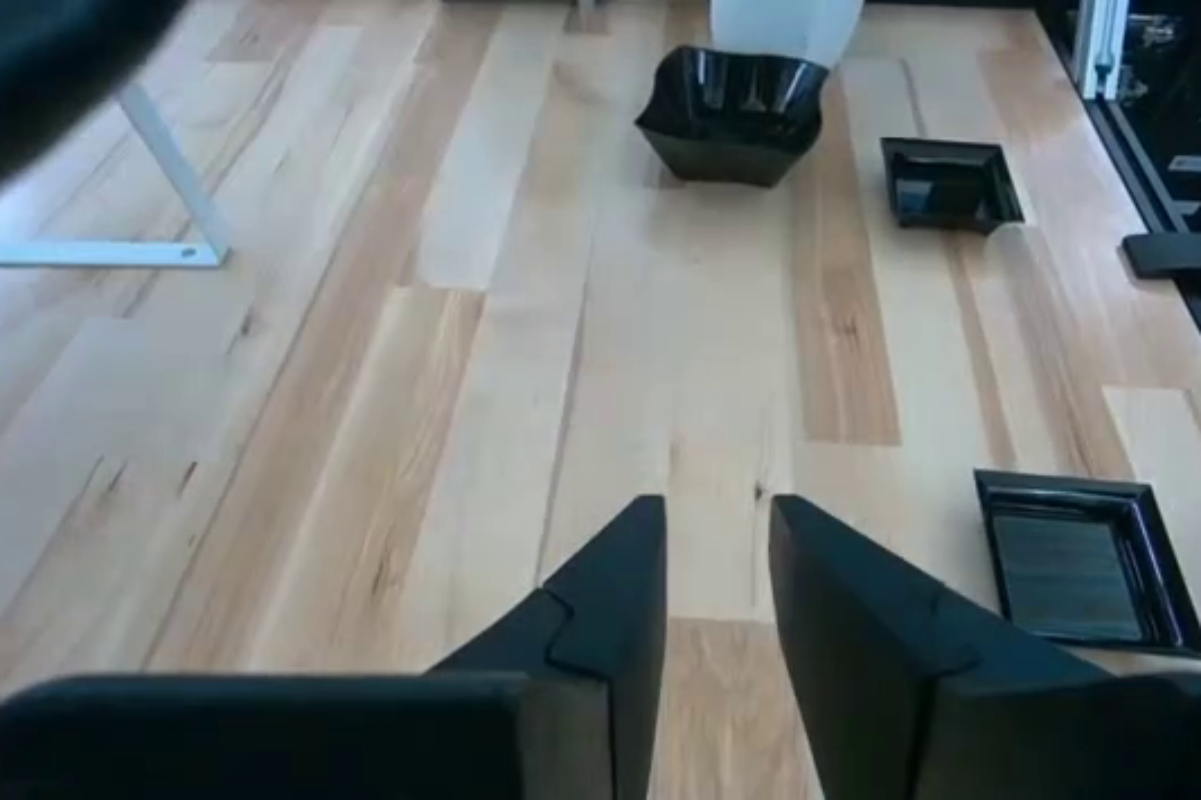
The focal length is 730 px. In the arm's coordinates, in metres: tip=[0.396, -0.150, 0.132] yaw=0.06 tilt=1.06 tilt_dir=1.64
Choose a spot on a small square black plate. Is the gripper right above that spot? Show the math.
Small square black plate: at (1084, 560)
Spot straight below the gripper: (702, 774)
Gap right in the image ≈ 0.135 m
Gap up in the image ≈ 0.067 m
Image right, in the arm's axes = (cos(yaw), sin(yaw)) = (cos(0.06), sin(0.06)) = (0.998, 0.060)
Image up, in the arm's axes = (-sin(yaw), cos(yaw)) = (-0.060, 0.998)
Move = gap right × image right + gap up × image up = 0.135 × (0.998, 0.060) + 0.067 × (-0.060, 0.998) = (0.131, 0.075) m
Goal = tip + move = (0.396, -0.150) + (0.131, 0.075) = (0.527, -0.075) m
Distance to move = √(0.131² + 0.075²) = 0.151 m
Lined up (within 0.02 m)? 0.151 ≥ 0.02, so no
